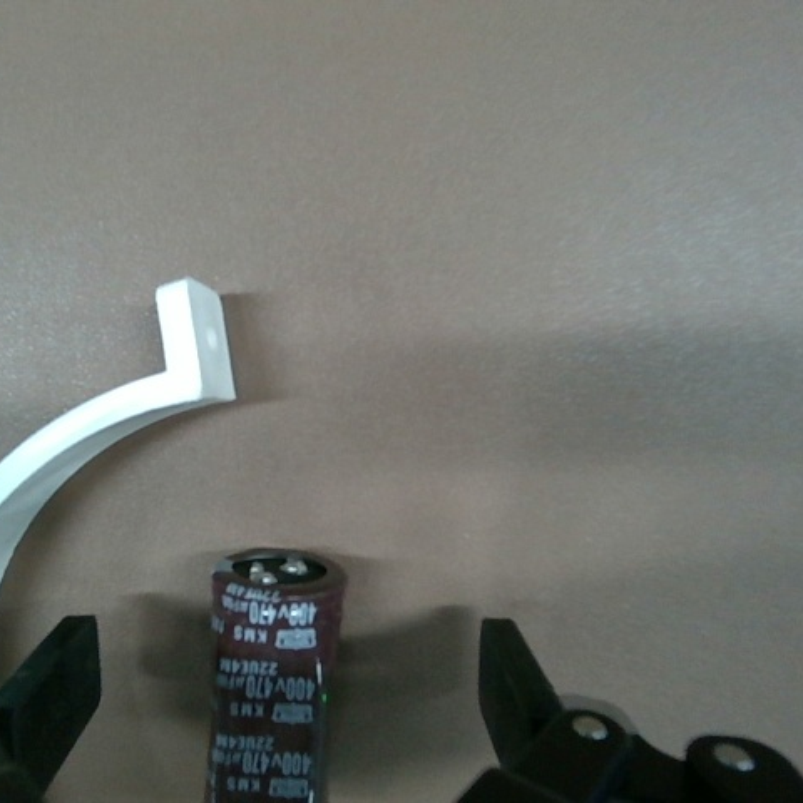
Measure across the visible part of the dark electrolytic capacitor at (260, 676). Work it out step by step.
Actual size ≈ 2.3 cm
Edges: (215, 675), (328, 678)
Apparent size = √((328 - 215)² + (678 - 675)²) = 113 px
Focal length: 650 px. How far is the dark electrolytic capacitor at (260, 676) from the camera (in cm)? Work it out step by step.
Distance = focal length · actual size / apparent size = 650 · 2.3 / 113 = 13.2 cm
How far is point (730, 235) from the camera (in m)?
0.145
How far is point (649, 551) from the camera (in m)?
0.152
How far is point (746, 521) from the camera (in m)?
0.150
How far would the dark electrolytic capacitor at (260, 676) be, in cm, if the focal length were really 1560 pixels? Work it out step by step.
Distance = focal length · actual size / apparent size = 1560 · 2.3 / 113 = 31.8 cm
